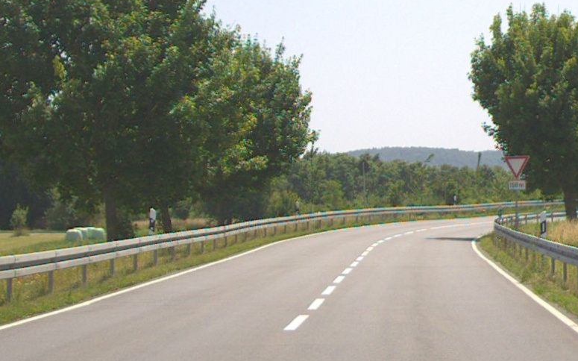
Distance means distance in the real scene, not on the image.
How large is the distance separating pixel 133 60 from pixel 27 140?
557 centimetres

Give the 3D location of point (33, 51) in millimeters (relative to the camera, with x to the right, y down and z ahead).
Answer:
(-7051, -3542, 71225)

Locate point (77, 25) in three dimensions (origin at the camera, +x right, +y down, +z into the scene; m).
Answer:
(-5.91, -4.29, 72.02)

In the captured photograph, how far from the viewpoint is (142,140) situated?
239ft

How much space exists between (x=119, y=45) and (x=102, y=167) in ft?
14.3

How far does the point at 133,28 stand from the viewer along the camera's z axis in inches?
2821

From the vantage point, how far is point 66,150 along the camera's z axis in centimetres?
7192

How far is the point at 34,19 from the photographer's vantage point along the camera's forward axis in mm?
73575

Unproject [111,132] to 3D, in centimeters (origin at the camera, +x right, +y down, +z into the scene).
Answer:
(-496, -134, 7192)

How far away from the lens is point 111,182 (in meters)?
74.7

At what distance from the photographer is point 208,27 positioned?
7393 centimetres

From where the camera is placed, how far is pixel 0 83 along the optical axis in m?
72.1

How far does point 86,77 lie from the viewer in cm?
7305

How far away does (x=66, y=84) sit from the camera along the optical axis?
7251 cm
